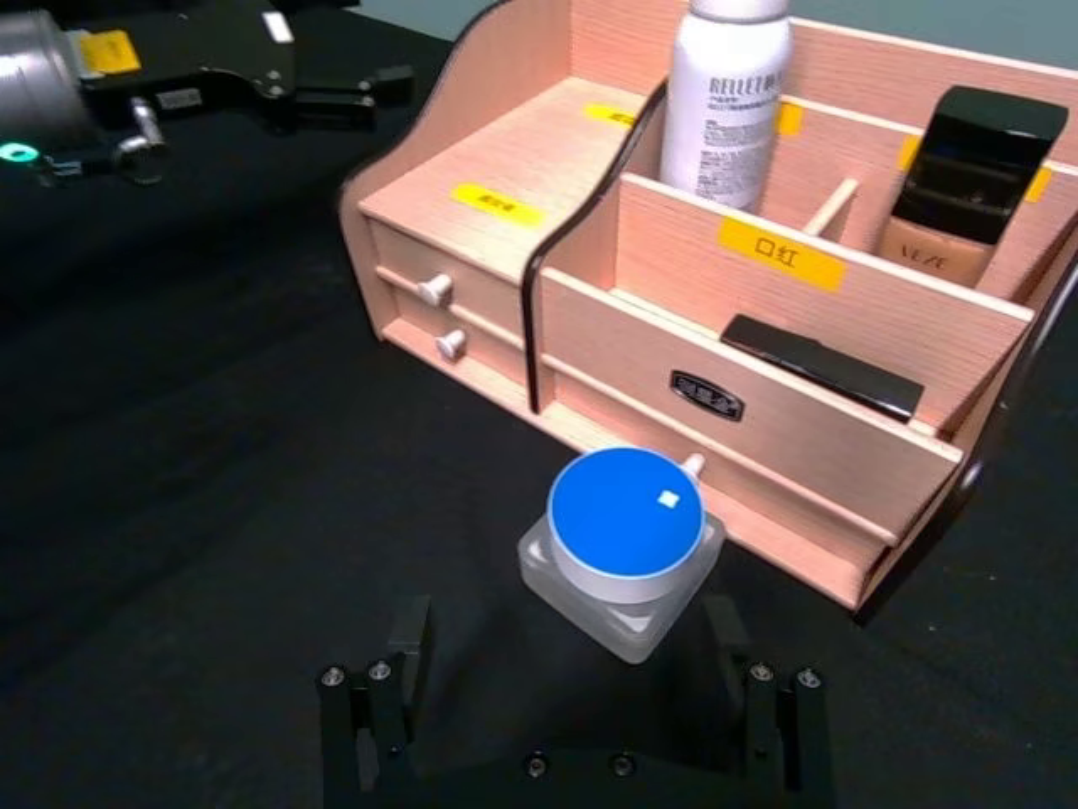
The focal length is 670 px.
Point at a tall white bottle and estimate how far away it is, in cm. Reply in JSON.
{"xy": [725, 101], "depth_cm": 24.5}
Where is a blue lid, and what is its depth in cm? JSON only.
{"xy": [622, 548], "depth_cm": 22.0}
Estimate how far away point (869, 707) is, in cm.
23.2
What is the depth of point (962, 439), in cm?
22.2
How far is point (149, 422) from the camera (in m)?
0.340
